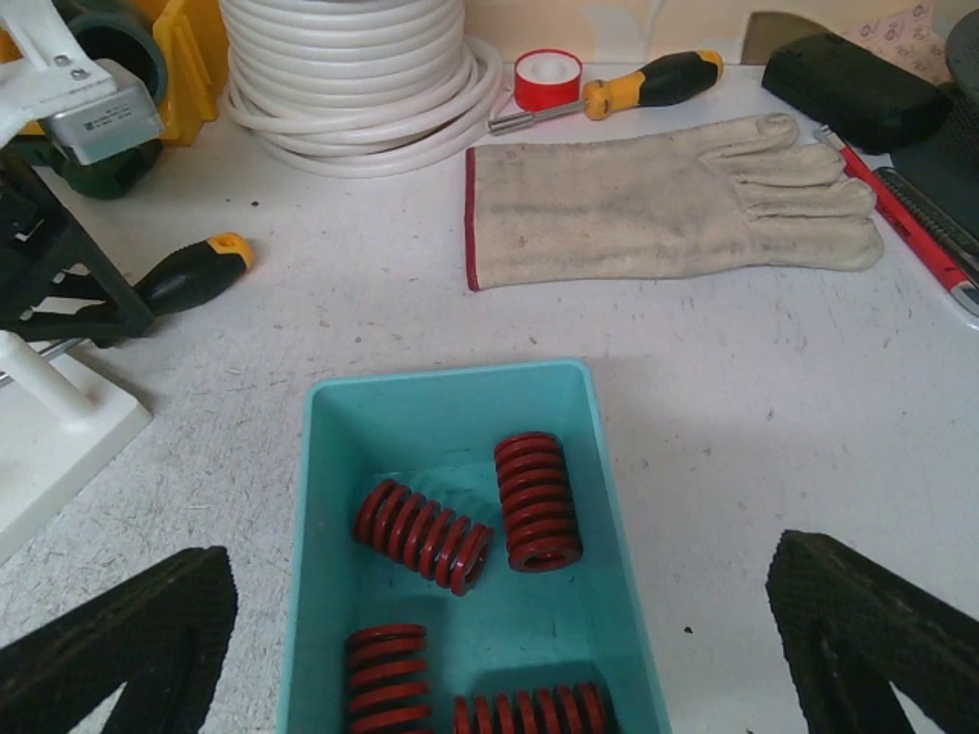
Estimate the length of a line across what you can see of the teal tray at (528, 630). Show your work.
Physical span ≈ 10.6 cm
Endpoints: (295, 546), (626, 546)
Apparent span = 626 − 295 = 331 px
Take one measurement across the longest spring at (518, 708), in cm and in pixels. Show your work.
Physical span ≈ 5.1 cm
Endpoints: (455, 708), (604, 708)
Apparent span = 604 − 455 = 149 px
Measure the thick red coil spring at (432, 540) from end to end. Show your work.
Physical span ≈ 5.5 cm
Endpoints: (363, 506), (484, 566)
Apparent span = √((484 − 363)² + (566 − 506)²) = 135 px
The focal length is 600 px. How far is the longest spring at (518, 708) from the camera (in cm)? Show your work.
Distance = focal length × physical span ÷ apparent span = 600 × 5.1 ÷ 149 = 20.5 cm
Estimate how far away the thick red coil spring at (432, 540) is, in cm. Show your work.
Distance = focal length × physical span ÷ apparent span = 600 × 5.5 ÷ 135 = 24.4 cm
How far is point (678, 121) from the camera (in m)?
0.432
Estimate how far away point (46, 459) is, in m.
0.269
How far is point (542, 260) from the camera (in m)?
0.337
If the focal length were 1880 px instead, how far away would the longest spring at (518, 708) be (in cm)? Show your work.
Distance = focal length × physical span ÷ apparent span = 1880 × 5.1 ÷ 149 = 64.3 cm
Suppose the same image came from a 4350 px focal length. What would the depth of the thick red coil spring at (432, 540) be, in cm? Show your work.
Distance = focal length × physical span ÷ apparent span = 4350 × 5.5 ÷ 135 = 177.2 cm
